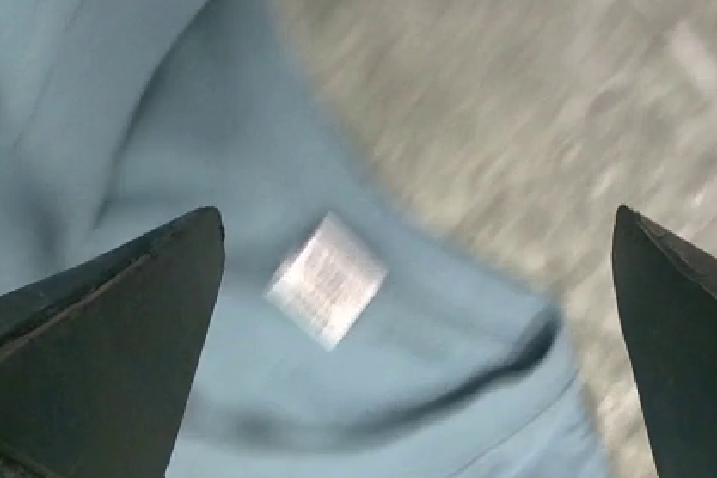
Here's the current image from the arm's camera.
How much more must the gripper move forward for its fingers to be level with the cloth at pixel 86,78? The cloth at pixel 86,78 is 0.026 meters ahead.
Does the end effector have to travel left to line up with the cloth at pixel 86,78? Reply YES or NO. YES
